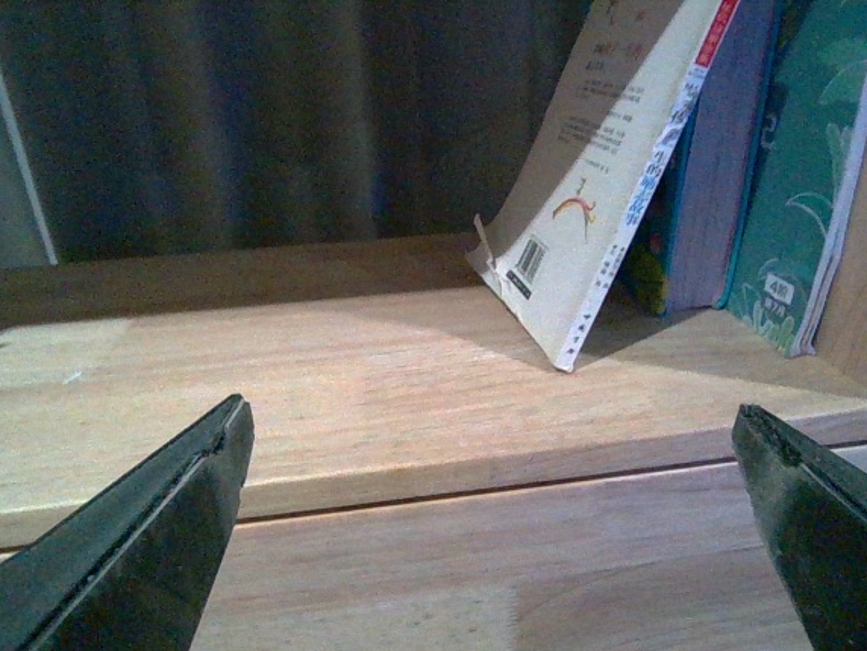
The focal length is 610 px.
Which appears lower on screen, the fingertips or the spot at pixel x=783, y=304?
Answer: the fingertips
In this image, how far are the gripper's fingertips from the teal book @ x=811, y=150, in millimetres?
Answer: 249 mm
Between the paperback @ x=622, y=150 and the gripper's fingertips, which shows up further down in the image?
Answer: the gripper's fingertips
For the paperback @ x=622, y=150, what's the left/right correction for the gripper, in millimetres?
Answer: right: 77 mm
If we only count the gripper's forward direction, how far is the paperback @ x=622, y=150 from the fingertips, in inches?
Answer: 8 in
